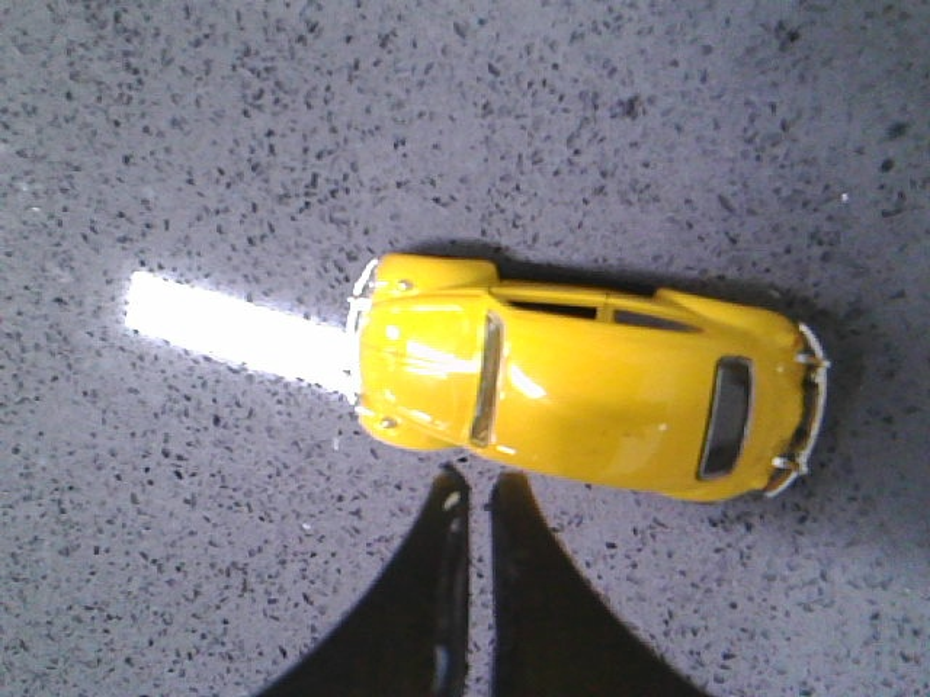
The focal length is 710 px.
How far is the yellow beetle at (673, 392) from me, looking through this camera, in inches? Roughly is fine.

Approx. 6 inches

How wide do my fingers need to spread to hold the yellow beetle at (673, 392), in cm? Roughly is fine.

Approx. 4 centimetres

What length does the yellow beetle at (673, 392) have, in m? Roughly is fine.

Approx. 0.11 metres

